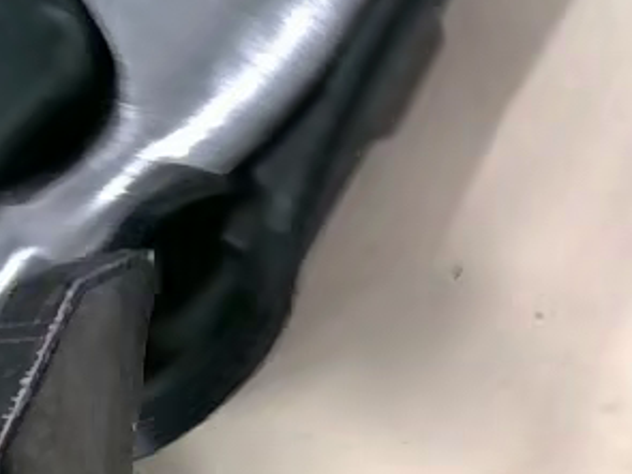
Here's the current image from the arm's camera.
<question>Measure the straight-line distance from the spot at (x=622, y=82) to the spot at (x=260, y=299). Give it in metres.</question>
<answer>about 0.060m</answer>
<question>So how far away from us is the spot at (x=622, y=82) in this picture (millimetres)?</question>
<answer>about 119mm</answer>
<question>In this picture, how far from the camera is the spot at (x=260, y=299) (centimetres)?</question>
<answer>about 11.7cm</answer>
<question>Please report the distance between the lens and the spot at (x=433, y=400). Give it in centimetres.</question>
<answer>about 12.3cm</answer>
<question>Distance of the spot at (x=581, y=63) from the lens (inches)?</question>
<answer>about 4.8in</answer>
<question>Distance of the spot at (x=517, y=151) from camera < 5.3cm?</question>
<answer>no</answer>
